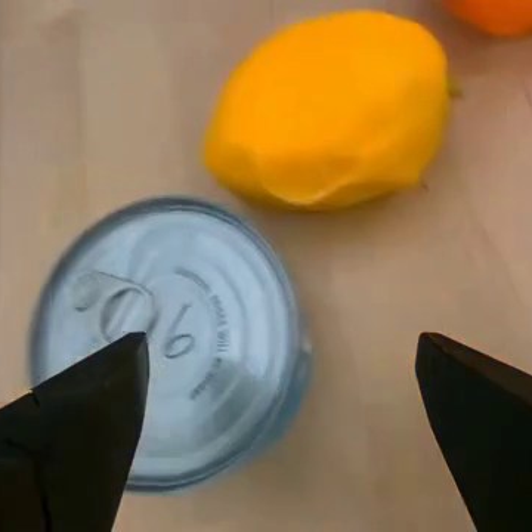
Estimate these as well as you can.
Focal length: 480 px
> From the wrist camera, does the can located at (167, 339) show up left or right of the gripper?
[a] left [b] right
a
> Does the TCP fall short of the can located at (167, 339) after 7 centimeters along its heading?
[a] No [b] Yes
a
